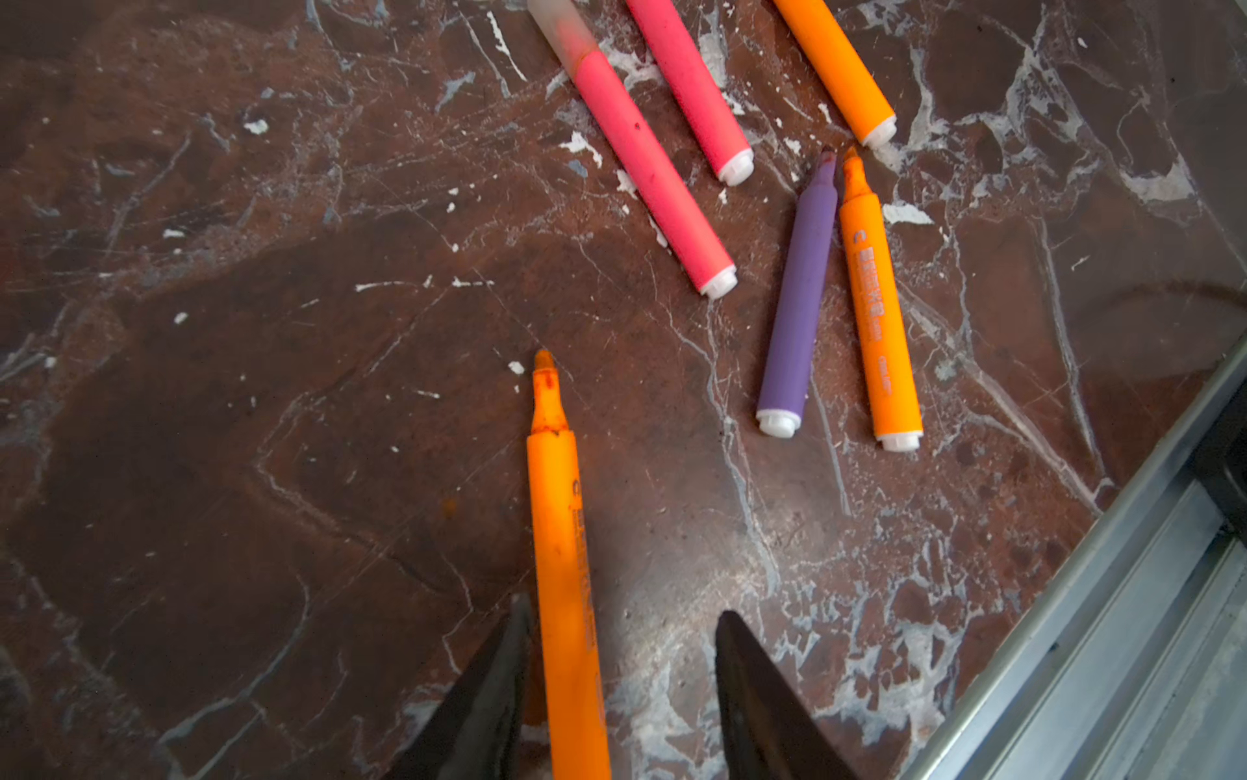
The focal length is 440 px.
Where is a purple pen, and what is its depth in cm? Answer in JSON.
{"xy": [790, 355], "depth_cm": 15.9}
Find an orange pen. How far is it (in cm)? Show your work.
Location: (565, 599)
Endpoints: (536, 568), (587, 563)
Span in the image = √((587 − 536)² + (568 − 563)²) = 51 px
Physical span ≈ 1.5 cm
Distance = focal length × physical span ÷ span in the image = 440 × 1.5 ÷ 51 = 12.9 cm
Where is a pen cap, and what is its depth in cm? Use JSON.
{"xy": [573, 44], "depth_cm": 16.8}
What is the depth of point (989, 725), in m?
0.159
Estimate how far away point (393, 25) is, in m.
0.165
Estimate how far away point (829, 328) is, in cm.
18.0
